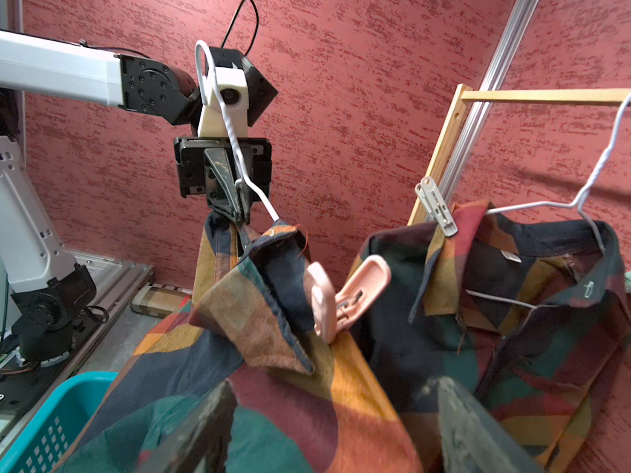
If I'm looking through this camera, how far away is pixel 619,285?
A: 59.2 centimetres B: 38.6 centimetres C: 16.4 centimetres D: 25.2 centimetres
D: 25.2 centimetres
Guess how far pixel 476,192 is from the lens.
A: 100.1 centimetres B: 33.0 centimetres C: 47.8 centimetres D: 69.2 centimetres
D: 69.2 centimetres
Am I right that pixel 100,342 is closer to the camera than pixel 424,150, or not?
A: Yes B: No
A: Yes
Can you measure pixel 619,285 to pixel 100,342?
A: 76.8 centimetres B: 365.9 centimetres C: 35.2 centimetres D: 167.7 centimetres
A: 76.8 centimetres
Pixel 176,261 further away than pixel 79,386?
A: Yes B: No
A: Yes
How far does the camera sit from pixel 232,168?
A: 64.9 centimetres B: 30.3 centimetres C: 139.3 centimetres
B: 30.3 centimetres
